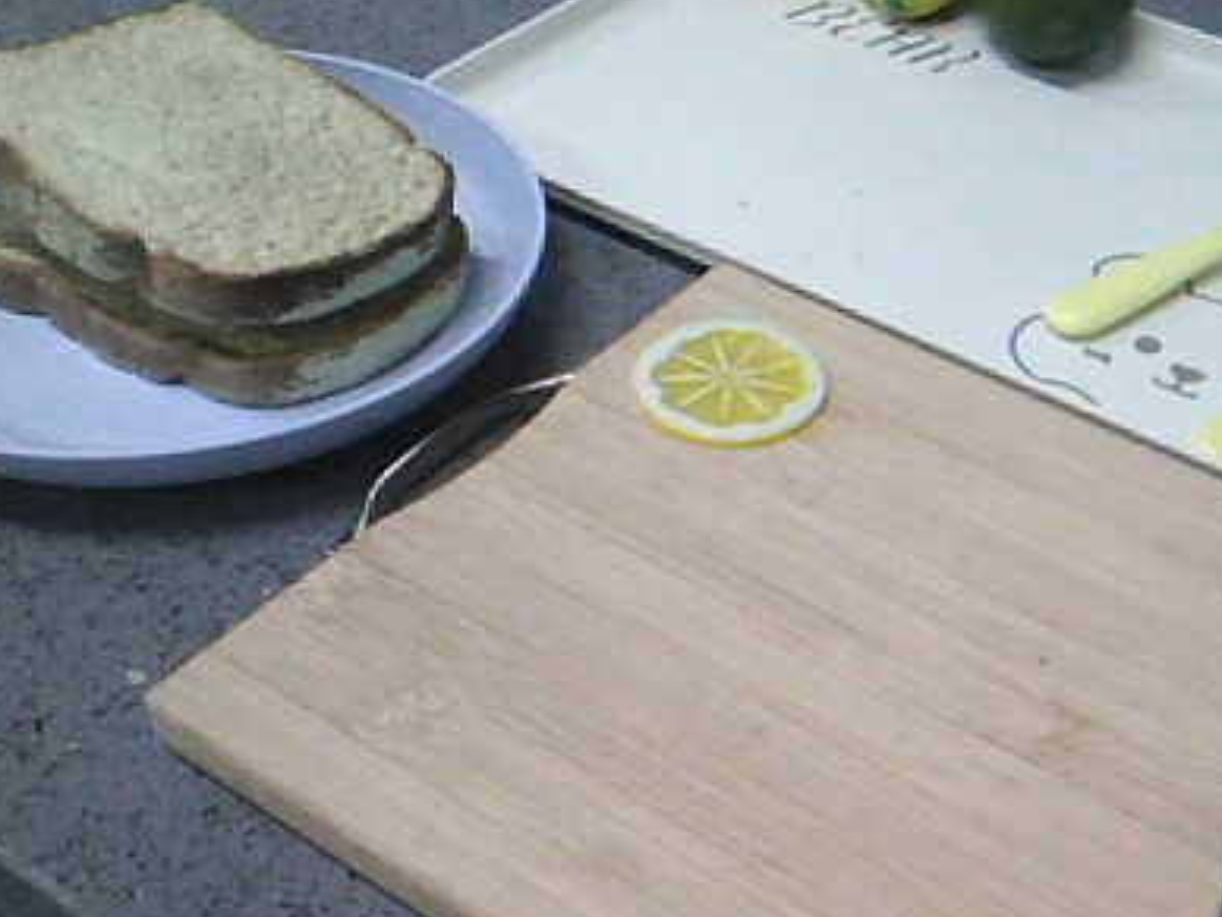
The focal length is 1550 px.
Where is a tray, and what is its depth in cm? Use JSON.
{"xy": [918, 181], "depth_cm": 58.9}
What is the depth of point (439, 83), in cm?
59.4
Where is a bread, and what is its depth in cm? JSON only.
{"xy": [190, 165], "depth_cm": 45.6}
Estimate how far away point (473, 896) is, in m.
0.342
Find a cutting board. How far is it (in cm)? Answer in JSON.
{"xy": [848, 757], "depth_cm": 37.4}
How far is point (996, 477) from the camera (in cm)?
45.0
